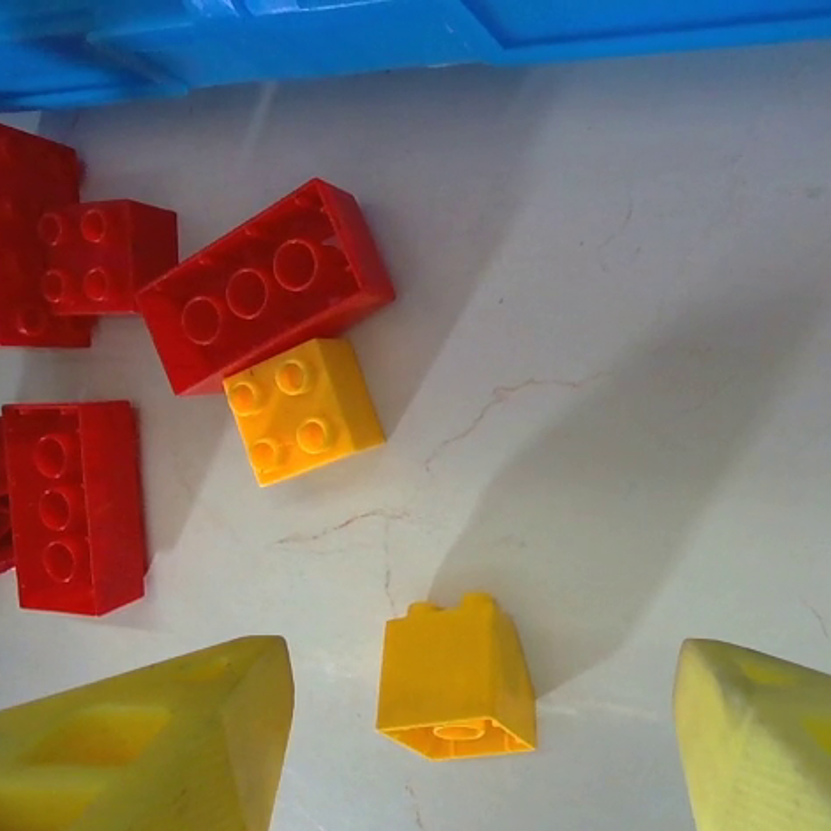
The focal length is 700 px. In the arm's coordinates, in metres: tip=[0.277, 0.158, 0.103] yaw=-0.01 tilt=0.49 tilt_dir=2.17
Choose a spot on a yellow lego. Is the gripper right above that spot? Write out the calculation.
Yellow lego: at (456, 678)
Where the gripper would land: (584, 528)
Gap right in the image ≈ -0.028 m
Gap up in the image ≈ -0.034 m
Image right, in the arm's axes = (cos(yaw), sin(yaw)) = (cos(-0.01), sin(-0.01)) = (1.000, -0.010)
Image up, in the arm's axes = (-sin(yaw), cos(yaw)) = (0.010, 1.000)
Move = gap right × image right + gap up × image up = -0.028 × (1.000, -0.010) + (-0.034) × (0.010, 1.000) = (-0.028, -0.034) m
Target = tip + move = (0.277, 0.158) + (-0.028, -0.034) = (0.249, 0.124) m
Distance to move = √((-0.028)² + (-0.034)²) = 0.044 m
Lined up (within 0.02 m)? 0.044 ≥ 0.02, so no
